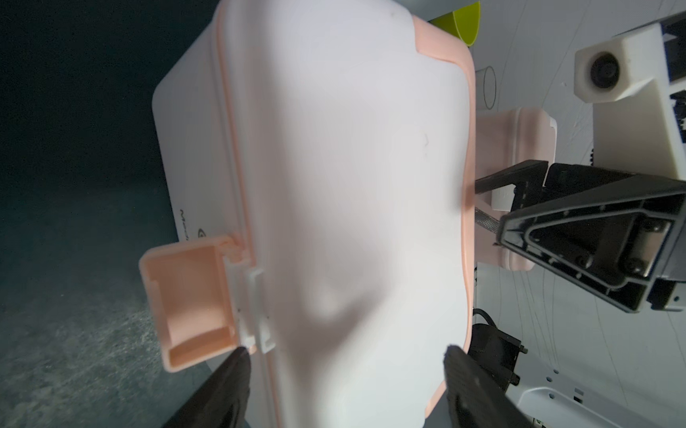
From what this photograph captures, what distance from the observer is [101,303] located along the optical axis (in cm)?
16.4

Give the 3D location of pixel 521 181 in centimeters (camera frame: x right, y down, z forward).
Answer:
(13.5, -2.3, 19.8)

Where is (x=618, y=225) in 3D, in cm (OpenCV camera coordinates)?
(15.2, 0.6, 14.4)

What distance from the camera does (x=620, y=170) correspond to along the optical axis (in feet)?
0.538

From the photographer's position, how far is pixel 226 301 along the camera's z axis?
10.9 centimetres

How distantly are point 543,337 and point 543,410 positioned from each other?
1.124ft

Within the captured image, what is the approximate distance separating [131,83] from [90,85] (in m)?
0.020

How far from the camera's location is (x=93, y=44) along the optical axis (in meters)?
0.153

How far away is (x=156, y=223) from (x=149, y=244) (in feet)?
0.043

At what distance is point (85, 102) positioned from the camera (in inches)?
6.01

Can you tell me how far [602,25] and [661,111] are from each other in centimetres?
46.2

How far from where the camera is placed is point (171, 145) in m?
0.157

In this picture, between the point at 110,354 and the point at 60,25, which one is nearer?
the point at 60,25

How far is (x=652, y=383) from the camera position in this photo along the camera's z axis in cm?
48.1

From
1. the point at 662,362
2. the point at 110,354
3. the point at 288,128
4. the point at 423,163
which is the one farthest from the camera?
the point at 662,362

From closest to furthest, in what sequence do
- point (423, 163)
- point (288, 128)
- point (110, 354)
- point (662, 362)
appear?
point (288, 128) → point (423, 163) → point (110, 354) → point (662, 362)

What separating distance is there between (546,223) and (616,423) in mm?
319

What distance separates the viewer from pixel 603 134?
167 mm

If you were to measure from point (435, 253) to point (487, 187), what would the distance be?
3.56 inches

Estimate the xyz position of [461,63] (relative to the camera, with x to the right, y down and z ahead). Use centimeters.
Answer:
(6.6, -7.8, 14.7)

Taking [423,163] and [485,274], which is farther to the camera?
[485,274]

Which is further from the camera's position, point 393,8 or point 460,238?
point 460,238

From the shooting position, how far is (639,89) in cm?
14.6
